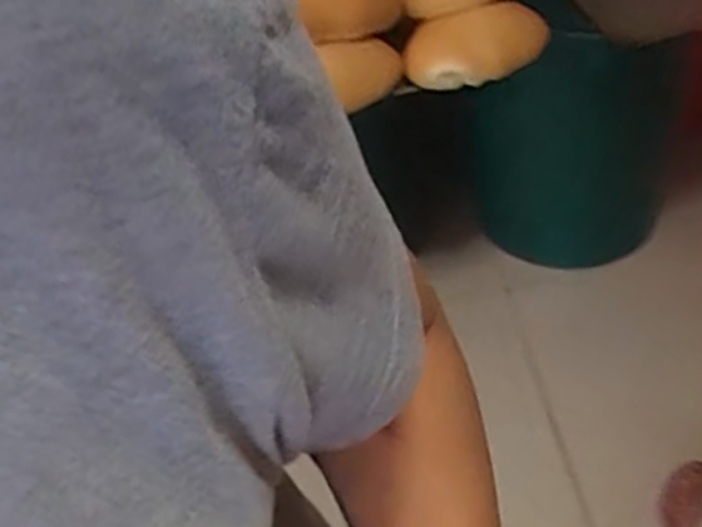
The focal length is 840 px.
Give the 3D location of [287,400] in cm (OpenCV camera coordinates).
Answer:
(-1.7, 3.7, 22.9)

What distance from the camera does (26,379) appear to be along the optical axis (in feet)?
0.576

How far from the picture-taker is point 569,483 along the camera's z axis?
4.000 ft

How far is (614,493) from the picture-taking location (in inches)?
47.11

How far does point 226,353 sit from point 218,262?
0.024 meters

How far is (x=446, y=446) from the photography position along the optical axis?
0.337 meters

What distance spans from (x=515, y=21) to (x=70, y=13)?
0.991 meters

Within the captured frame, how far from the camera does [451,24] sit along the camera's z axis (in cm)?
106.1

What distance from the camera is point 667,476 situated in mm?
1225

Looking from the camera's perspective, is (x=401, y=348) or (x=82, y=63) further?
(x=401, y=348)

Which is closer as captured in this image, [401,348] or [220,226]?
[220,226]

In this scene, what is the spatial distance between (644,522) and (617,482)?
0.071m

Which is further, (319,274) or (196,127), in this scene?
(319,274)

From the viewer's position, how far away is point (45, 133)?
0.542 feet

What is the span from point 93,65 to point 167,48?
0.053 feet

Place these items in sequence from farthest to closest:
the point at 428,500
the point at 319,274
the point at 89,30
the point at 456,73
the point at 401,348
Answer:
the point at 456,73, the point at 428,500, the point at 401,348, the point at 319,274, the point at 89,30

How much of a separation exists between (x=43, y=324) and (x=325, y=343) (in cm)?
8.8

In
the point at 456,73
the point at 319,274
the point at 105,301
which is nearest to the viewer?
the point at 105,301

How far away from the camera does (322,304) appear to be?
0.246m

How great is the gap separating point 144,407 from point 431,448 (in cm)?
16.5

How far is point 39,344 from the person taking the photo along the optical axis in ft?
0.580

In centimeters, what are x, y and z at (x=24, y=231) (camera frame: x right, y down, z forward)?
(-6.2, -0.6, 17.0)

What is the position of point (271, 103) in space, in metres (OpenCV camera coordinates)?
(-0.018, -0.038, 0.203)
